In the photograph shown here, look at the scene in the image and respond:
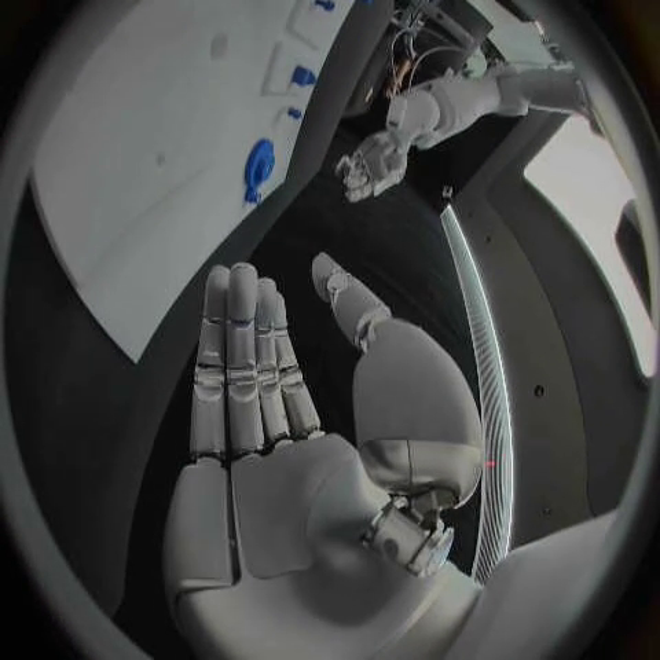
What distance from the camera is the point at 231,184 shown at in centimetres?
18.2

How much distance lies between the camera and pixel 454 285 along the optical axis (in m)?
1.67

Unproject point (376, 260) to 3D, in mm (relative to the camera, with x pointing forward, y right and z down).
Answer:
(1157, 332, -363)

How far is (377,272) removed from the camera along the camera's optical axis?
112.3cm

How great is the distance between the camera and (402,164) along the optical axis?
1.011ft

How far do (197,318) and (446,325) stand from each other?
1622mm

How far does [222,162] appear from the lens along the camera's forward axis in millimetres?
143

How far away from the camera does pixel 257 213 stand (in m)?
0.32

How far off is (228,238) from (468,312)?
6.828 ft

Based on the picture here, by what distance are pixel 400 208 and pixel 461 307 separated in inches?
40.54

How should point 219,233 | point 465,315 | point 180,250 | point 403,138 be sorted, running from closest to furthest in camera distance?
1. point 180,250
2. point 219,233
3. point 403,138
4. point 465,315

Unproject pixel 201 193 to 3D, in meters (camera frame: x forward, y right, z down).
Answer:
(0.139, -0.122, -0.108)

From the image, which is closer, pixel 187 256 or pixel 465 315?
pixel 187 256

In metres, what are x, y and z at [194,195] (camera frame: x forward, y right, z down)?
(0.131, -0.124, -0.101)

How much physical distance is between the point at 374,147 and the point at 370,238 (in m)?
0.94

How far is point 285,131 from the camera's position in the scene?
22.8cm

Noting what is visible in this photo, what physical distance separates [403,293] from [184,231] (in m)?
1.25

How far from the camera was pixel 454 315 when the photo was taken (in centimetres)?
148.5

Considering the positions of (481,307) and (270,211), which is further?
(481,307)

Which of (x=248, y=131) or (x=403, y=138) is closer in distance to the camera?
(x=248, y=131)

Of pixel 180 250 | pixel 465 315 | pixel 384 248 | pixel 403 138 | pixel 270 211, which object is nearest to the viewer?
pixel 180 250

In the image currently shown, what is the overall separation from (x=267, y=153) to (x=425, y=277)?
5.158 ft

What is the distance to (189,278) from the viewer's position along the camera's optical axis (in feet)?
0.60
